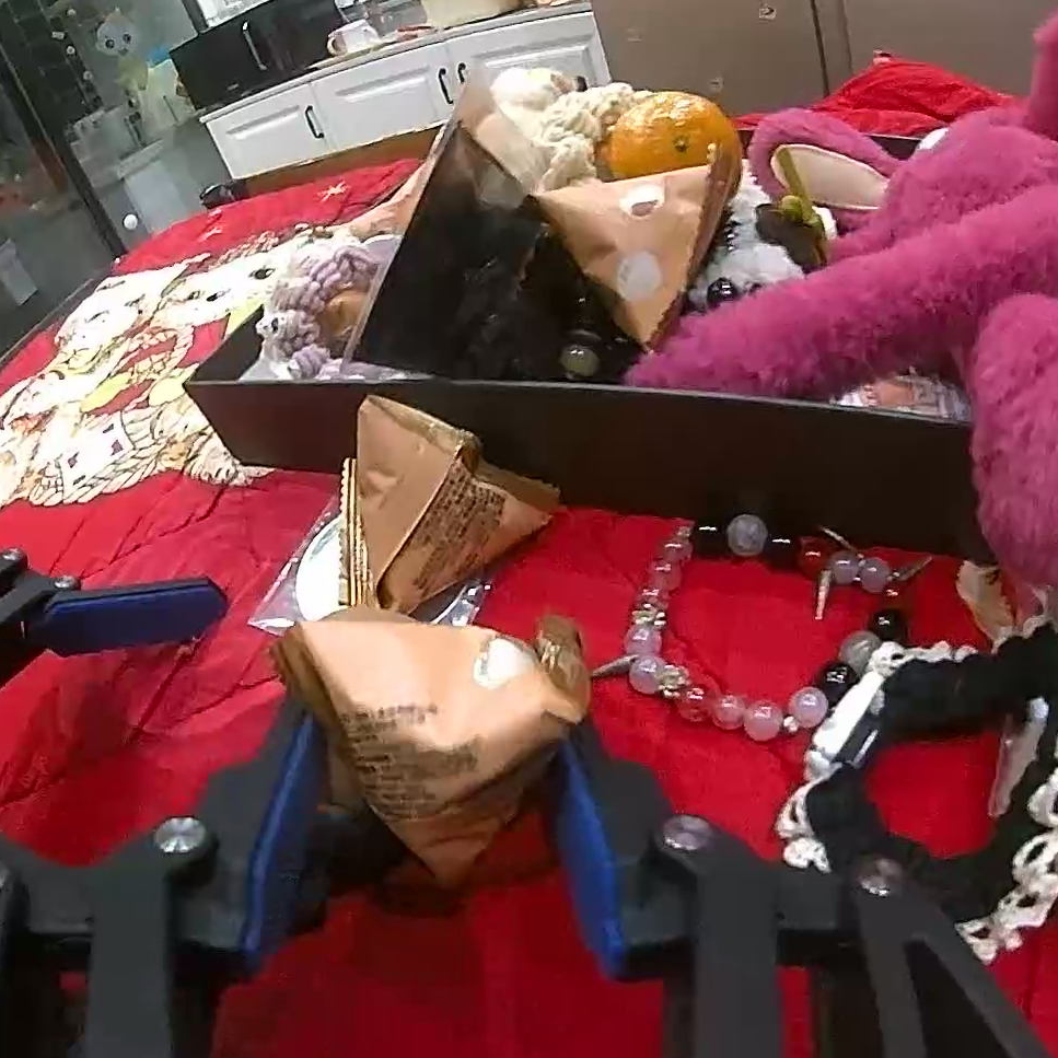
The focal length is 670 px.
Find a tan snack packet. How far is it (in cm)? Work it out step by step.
Pixel: (438, 512)
Edges: (373, 590), (472, 435)
Size in pixels = √((472 - 373)² + (590 - 435)²) = 184 px
Real size ≈ 4.4 cm
Distance = focal length × real size / size in pixels = 670 × 4.4 / 184 = 16.0 cm
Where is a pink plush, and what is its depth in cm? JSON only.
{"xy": [985, 265], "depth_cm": 9.5}
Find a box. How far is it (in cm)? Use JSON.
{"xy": [881, 477], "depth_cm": 12.2}
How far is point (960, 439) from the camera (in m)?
0.104
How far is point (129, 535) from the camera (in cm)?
24.4
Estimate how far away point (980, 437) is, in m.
0.084
